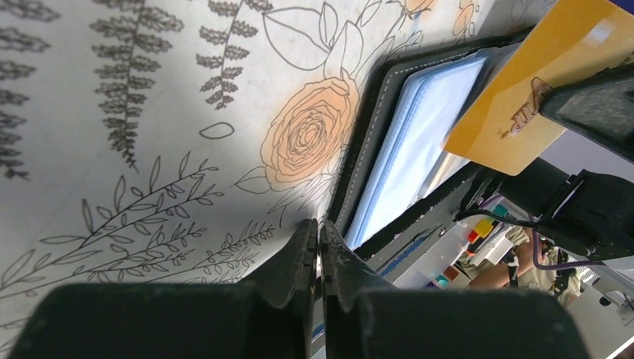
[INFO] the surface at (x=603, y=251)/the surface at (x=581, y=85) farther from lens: The surface at (x=603, y=251).
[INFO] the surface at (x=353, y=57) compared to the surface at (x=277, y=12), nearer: The surface at (x=277, y=12).
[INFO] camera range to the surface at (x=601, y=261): 36.6 cm.
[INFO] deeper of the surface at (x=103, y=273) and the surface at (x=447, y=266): The surface at (x=447, y=266).
